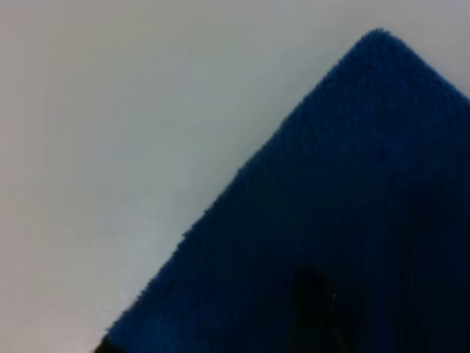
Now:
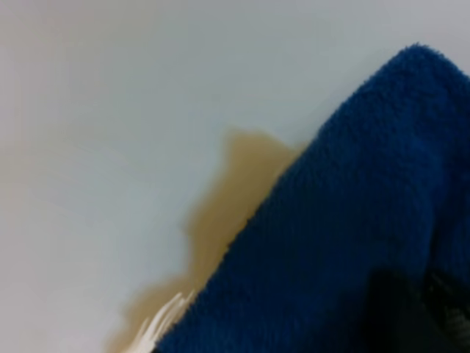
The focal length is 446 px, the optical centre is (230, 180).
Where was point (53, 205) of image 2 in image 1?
out of view
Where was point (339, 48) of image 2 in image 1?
out of view
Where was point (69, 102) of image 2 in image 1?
out of view
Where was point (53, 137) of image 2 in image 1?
out of view
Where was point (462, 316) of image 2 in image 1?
on the gripper
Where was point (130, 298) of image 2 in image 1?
out of view
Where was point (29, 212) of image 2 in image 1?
out of view
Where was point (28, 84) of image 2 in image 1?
out of view
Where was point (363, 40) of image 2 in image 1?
out of view
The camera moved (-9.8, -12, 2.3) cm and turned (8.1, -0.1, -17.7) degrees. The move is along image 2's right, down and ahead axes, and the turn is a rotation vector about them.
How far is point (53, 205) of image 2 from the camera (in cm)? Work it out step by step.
In image 1: out of view, so can't triangulate
Estimated depth ≈ 13.1 cm
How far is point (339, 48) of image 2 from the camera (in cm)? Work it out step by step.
In image 1: out of view, so can't triangulate
Estimated depth ≈ 14.9 cm
